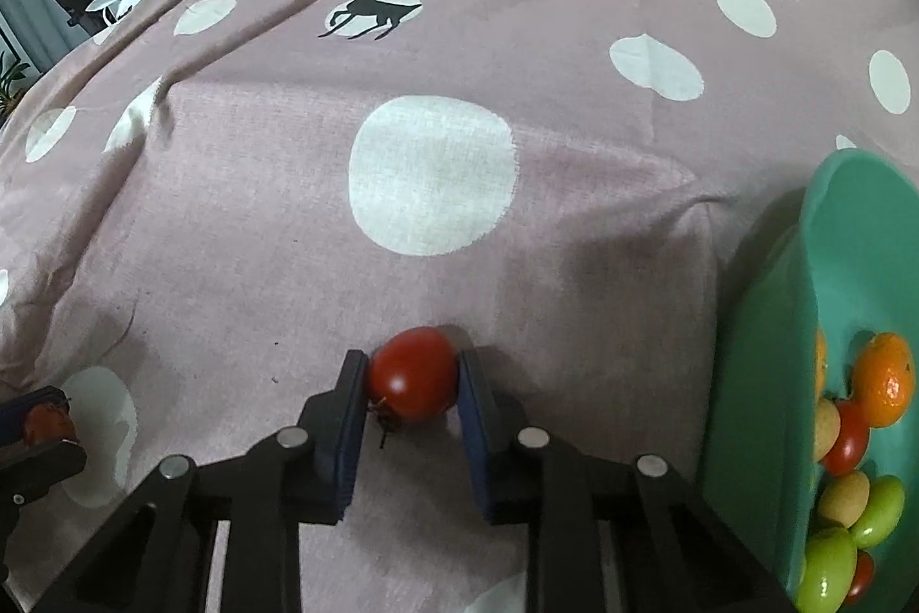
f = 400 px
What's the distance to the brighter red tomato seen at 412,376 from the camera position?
10.4 centimeters
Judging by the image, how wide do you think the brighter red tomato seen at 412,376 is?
2.5 centimeters
